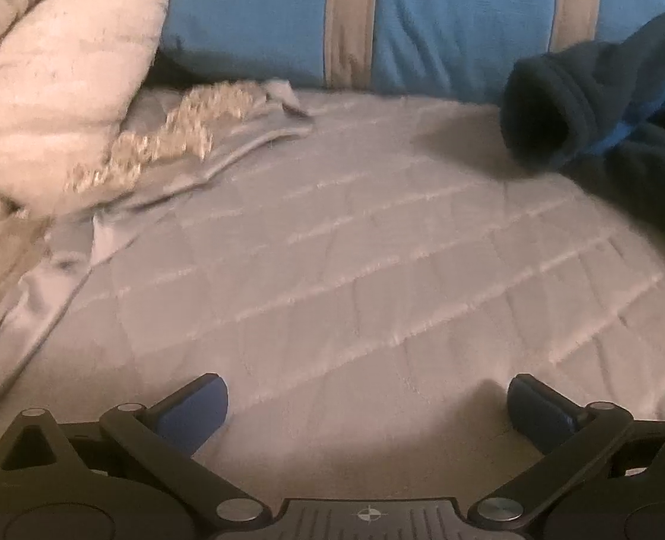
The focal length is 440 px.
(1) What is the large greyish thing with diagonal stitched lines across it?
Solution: A quilted bedspread
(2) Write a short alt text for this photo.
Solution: A robot gripper points across a bed, with soft furnishings and dark fabric around the edges.
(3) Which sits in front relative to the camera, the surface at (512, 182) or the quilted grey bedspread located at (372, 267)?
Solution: the quilted grey bedspread located at (372, 267)
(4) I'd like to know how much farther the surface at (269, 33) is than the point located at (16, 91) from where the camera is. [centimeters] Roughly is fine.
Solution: 13 centimetres
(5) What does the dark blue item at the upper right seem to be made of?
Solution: It seems to be made of a soft, fleecy fabric.
